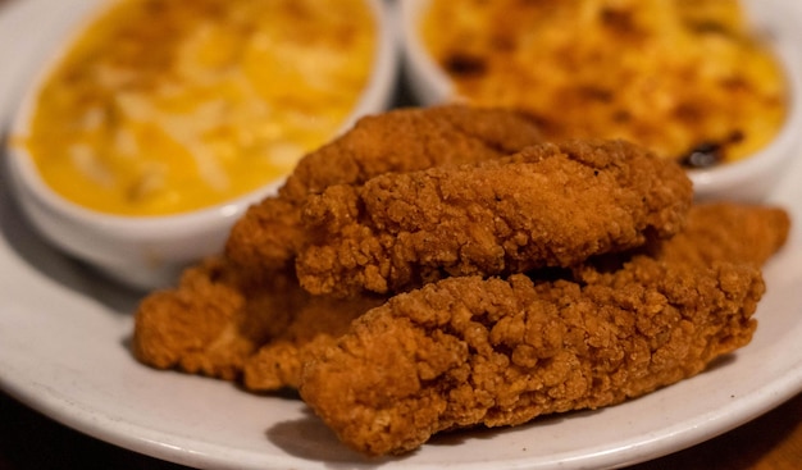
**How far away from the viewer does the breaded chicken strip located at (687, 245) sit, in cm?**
Approximately 30 cm

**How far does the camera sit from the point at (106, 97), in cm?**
Approximately 38 cm

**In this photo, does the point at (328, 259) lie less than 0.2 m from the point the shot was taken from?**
Nope

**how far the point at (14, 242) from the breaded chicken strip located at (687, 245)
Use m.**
Approximately 0.21 m

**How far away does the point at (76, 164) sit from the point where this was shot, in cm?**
Approximately 37 cm

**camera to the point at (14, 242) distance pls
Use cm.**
Approximately 38 cm

